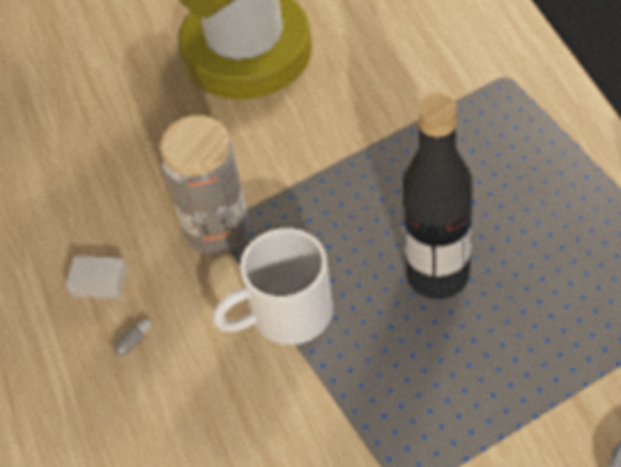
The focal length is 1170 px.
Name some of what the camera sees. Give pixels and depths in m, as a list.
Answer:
- jar (205,185): 1.042 m
- bottle (438,205): 0.968 m

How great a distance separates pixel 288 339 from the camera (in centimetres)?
106.0

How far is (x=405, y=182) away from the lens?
981mm

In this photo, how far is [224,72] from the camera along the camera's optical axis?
122.7cm

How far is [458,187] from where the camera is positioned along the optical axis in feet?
3.163

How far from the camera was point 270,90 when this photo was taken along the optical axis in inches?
48.87

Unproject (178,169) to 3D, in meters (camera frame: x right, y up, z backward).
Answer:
(-0.115, 0.056, -1.030)

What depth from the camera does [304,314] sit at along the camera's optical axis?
1.032m

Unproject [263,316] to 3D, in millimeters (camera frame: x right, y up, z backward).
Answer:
(-42, -73, -1041)

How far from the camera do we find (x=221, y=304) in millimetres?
1024

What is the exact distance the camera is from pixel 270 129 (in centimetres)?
122.2
